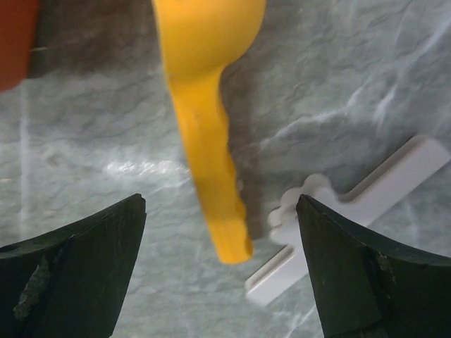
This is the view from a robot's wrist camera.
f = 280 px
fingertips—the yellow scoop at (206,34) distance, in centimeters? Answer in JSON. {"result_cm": 8}
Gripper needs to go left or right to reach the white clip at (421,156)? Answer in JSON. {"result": "right"}
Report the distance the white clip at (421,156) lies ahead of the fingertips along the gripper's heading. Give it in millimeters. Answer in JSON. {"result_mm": 20}
